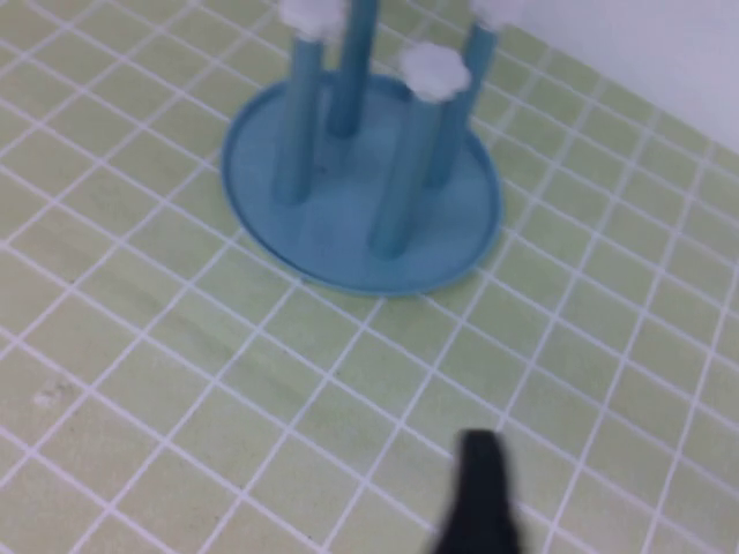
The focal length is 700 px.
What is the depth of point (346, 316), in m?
0.42
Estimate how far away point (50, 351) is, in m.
0.38
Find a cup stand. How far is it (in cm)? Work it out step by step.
Position in the image: (364, 196)
Endpoints: (223, 147), (484, 147)
Span in pixels = 484 - 223 = 261 px
Physical span ~ 18.4 cm
Depth = focal length * physical span / span in pixels = 700 * 18.4 / 261 = 49.3 cm
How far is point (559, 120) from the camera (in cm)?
54.5
